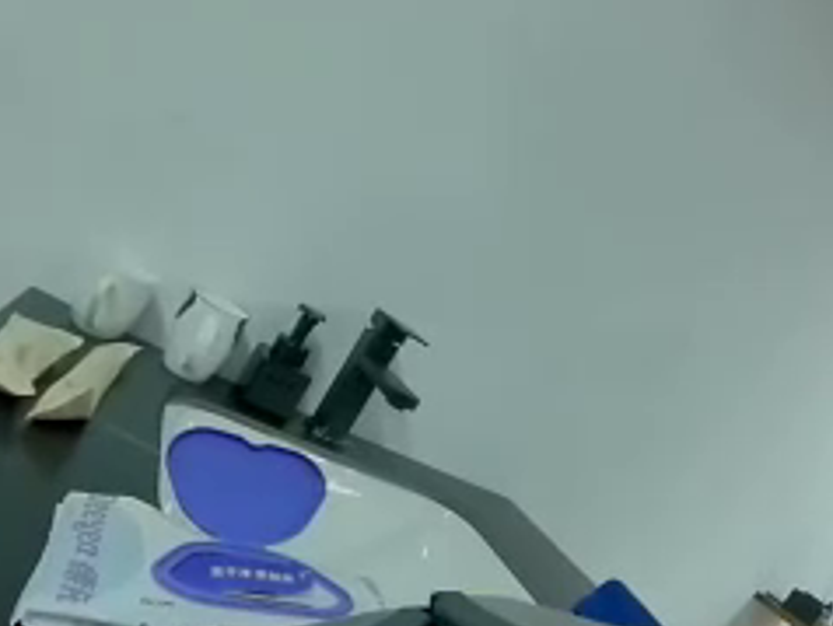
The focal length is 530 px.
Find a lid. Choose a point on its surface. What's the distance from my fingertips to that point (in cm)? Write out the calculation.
Where the fingertips would meet: pixel (455, 595), depth ≈ 11.0 cm
Lid: pixel (243, 491), depth ≈ 33.2 cm
Forward = object depth − fingertip depth = 33.2 − 11.0 = 22.2 cm
Right of the fingertips ≈ -12.4 cm
Down from the fingertips ≈ 3.8 cm
Straight-line distance = √(forward² + right² + down²) = √(22.2² + (-12.4)² + 3.8²) = 25.7 cm
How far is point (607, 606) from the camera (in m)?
0.552
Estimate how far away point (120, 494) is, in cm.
31.5
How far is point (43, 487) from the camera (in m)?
0.270
